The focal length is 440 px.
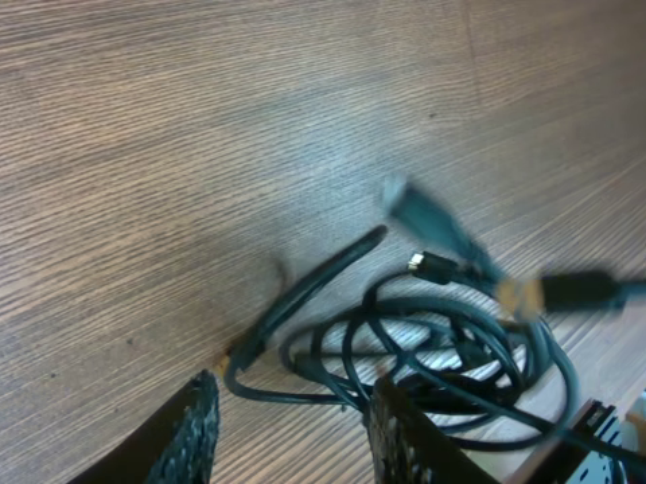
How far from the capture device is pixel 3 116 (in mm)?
185

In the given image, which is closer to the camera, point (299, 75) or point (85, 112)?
point (85, 112)

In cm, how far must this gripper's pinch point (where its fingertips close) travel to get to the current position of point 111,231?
15.9

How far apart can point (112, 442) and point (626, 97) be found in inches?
23.26

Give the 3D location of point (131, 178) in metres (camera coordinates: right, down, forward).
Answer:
(-0.097, -0.032, 0.216)

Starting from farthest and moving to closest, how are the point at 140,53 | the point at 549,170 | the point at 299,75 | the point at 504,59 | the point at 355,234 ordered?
the point at 549,170 > the point at 504,59 > the point at 355,234 > the point at 299,75 > the point at 140,53

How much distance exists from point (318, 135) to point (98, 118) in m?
0.13

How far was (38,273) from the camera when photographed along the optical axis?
7.69 inches

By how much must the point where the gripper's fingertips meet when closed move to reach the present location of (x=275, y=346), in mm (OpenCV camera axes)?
(-24, 30, 173)

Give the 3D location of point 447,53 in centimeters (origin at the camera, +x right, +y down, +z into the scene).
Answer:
(9.5, -14.5, 33.9)

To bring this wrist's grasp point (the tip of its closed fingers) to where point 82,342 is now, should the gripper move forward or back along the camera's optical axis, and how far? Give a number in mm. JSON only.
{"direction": "forward", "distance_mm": 112}

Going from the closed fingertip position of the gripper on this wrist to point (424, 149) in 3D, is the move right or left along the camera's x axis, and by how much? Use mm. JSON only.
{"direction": "right", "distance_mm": 82}

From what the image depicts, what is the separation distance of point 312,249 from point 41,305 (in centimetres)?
15.3

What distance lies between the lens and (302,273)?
0.28 metres

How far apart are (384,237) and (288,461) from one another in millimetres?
162

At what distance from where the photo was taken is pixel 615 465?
1.509ft

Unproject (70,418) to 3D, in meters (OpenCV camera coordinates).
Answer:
(-0.124, 0.087, 0.205)

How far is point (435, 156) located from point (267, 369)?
7.86 inches

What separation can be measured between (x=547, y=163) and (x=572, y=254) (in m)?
0.10

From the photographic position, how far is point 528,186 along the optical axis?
0.41 metres

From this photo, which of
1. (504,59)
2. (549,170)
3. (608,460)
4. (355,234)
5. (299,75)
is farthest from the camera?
(608,460)

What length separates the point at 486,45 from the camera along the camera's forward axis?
364 millimetres

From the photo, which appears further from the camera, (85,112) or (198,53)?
(198,53)

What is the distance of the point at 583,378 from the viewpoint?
1.578ft

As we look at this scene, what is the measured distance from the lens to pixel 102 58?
0.676 ft

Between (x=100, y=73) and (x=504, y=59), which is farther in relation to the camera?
(x=504, y=59)

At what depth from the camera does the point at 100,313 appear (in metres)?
0.21
